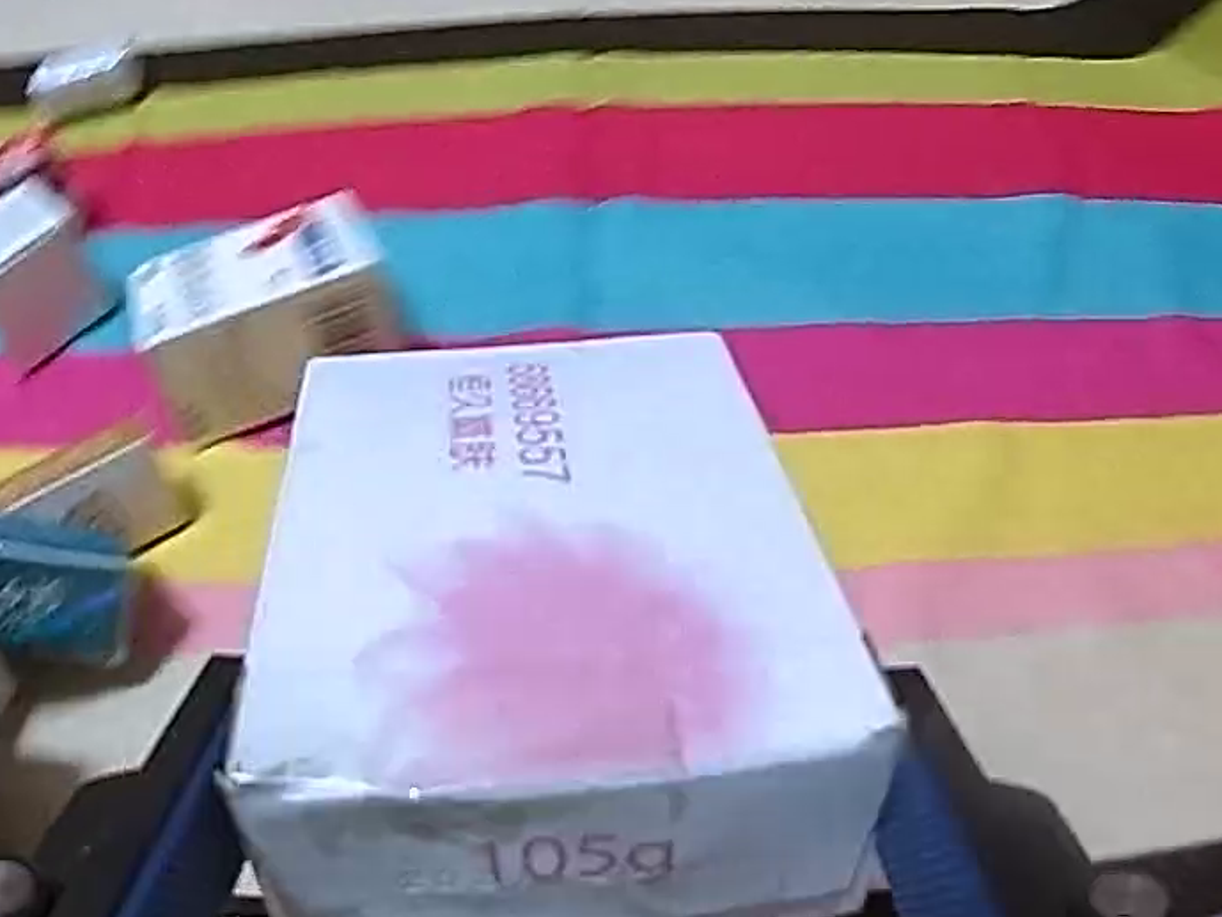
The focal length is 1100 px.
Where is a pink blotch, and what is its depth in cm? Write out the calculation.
Pixel: (556, 598)
Endpoints: (366, 663), (739, 640)
Size in pixels = sqrt((739 - 366)^2 + (663 - 640)^2) = 374 px
True size: about 3.8 cm
Depth = focal length * true size / size in pixels = 1100 * 3.8 / 374 = 11.2 cm
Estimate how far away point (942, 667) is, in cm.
23.2
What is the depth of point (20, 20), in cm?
49.5
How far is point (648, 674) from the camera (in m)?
0.106
